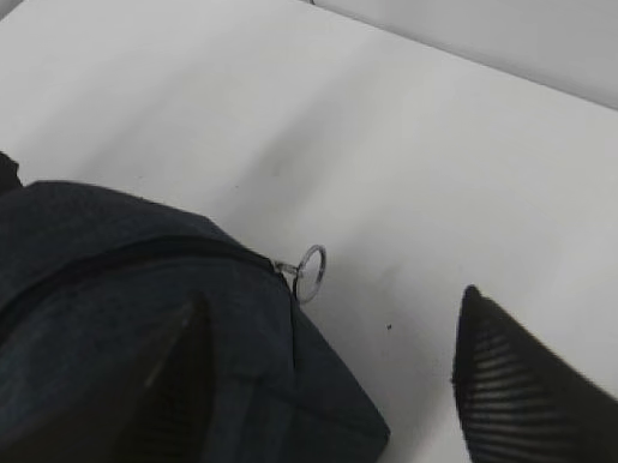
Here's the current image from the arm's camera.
Q1. Who's farther from the camera here, the point at (441, 202) or the point at (467, 430)?
A1. point at (441, 202)

Q2. Measure the straight-line distance from the point at (467, 430) to the point at (245, 162). [cm]
A2. 34.5

Q3. From where this photo was taken, how far away is the point at (245, 162), in cm?
A3. 43.6

Q4. Would you say the point at (365, 116) or the point at (372, 304) is farther from the camera?
A4. point at (365, 116)

Q5. Measure how far the point at (441, 202) and the point at (365, 116) are from each other. [cm]
A5. 9.7

